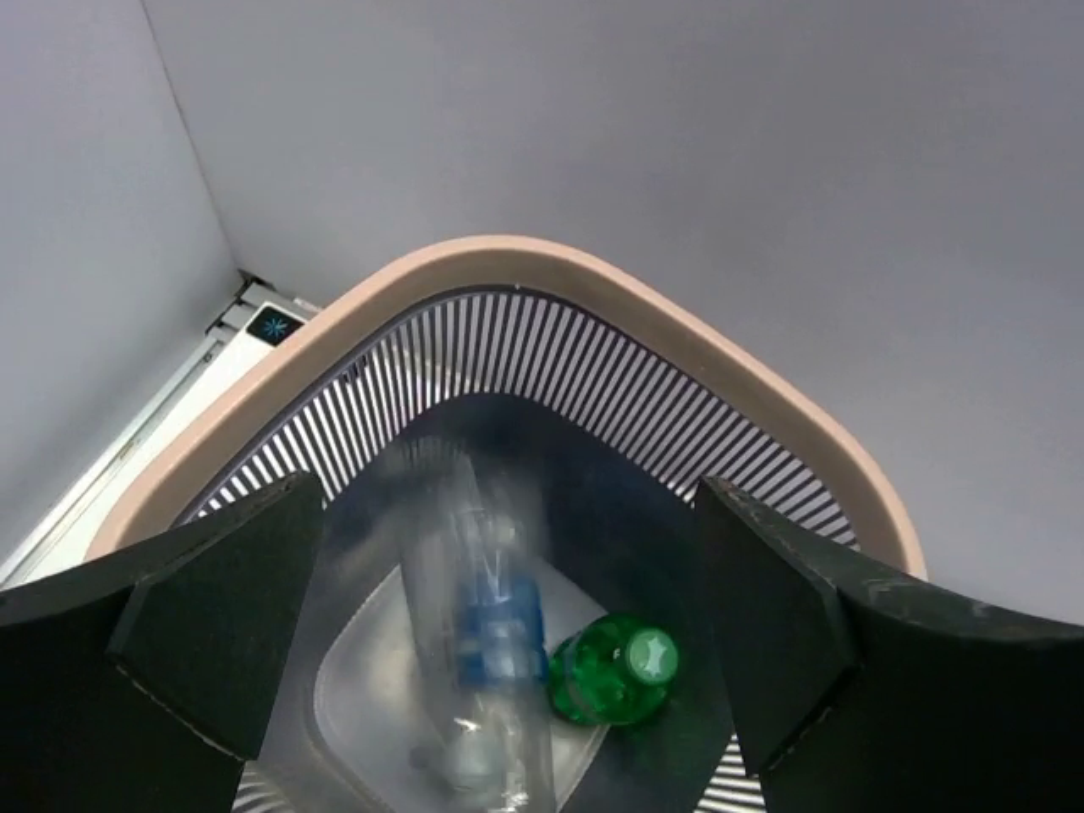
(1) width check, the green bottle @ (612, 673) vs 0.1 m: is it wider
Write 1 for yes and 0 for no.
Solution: 0
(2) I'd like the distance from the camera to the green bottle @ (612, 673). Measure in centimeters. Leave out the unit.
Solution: 35.6
